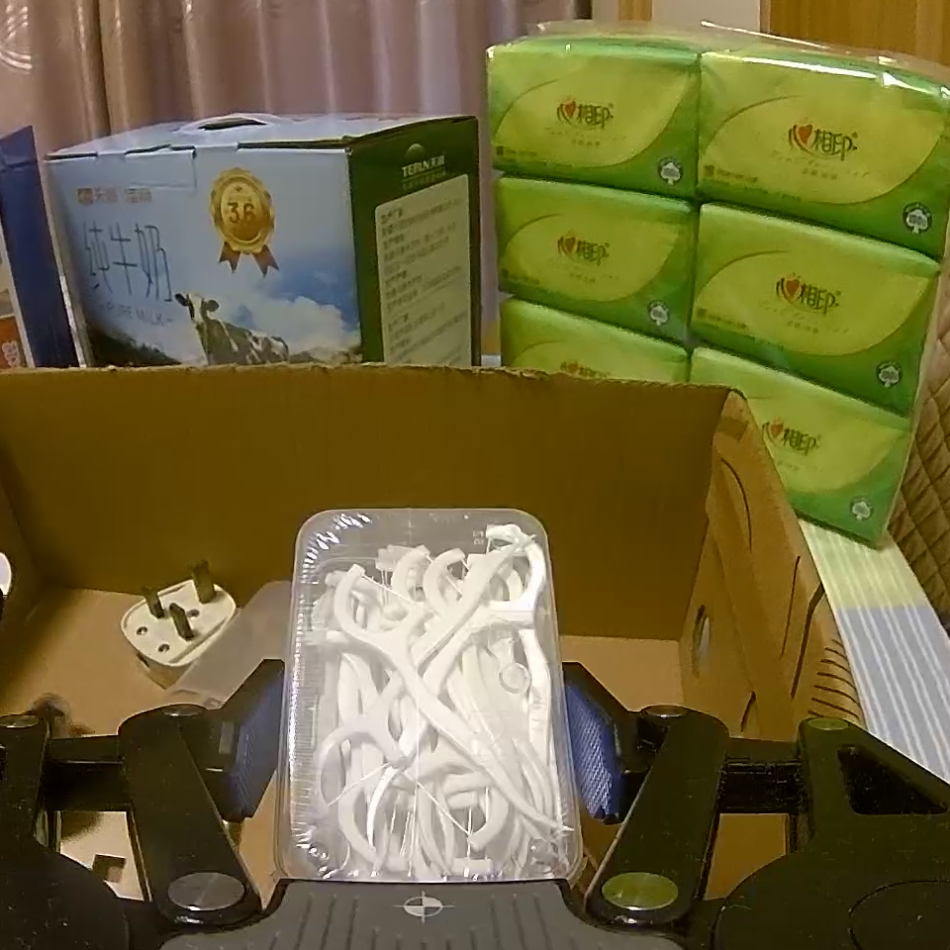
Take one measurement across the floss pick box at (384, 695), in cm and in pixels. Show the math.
Physical size ≈ 4.7 cm
Edges: (284, 697), (565, 694)
Size in the image = √((565 - 284)² + (697 - 694)²) = 281 px
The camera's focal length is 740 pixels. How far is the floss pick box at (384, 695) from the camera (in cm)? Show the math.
Depth = focal length · physical size / size in the image = 740 · 4.7 / 281 = 12.4 cm
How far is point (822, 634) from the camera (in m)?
0.15
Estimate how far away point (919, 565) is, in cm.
54.8
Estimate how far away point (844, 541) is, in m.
0.37
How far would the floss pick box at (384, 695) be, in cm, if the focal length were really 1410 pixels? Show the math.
Depth = focal length · physical size / size in the image = 1410 · 4.7 / 281 = 23.6 cm
